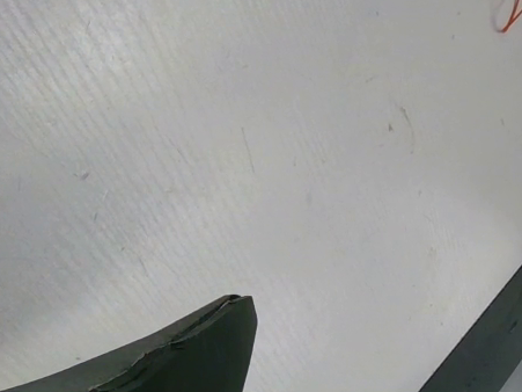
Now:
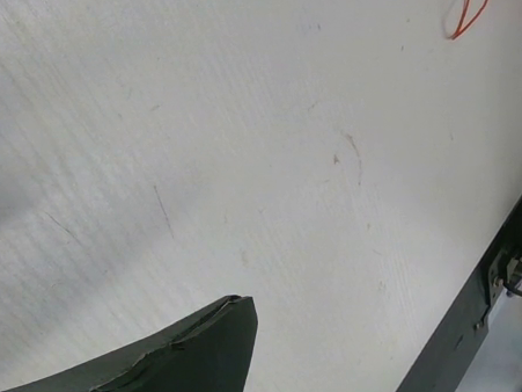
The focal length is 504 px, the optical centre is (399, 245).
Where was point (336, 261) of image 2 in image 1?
[388, 218]
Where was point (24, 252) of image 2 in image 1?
[149, 161]
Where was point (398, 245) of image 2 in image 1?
[448, 215]
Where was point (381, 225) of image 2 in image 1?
[431, 194]
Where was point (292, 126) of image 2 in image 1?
[352, 94]
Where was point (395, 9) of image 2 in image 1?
[445, 3]
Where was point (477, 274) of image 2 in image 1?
out of view
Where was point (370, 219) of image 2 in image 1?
[421, 187]
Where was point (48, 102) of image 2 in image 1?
[172, 54]
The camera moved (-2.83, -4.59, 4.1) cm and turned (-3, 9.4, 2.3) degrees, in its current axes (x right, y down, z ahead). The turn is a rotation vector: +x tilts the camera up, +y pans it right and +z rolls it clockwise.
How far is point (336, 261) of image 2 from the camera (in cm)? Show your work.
Match in image 1: (388, 218)
Lens distortion: small
With the camera's turn undone = (388, 218) rotated by (3, -9.4, -2.3) degrees = (302, 193)
Shift in y = 193 - 261 = -68 px
Pixels from centre = 193 - 245 = -52 px
Depth = (focal length · move down - pixels from centre · move ahead) / shift = (504 · (-4.59) - (-52) · 4.1) / (-68) = (-2313.36 - (-213.2)) / (-68) = -2100.16 / (-68) = 30.9 cm
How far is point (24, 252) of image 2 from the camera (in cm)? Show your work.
Match in image 1: (149, 161)
Lens distortion: too large to triangulate
Estimated depth ≈ 16.0 cm
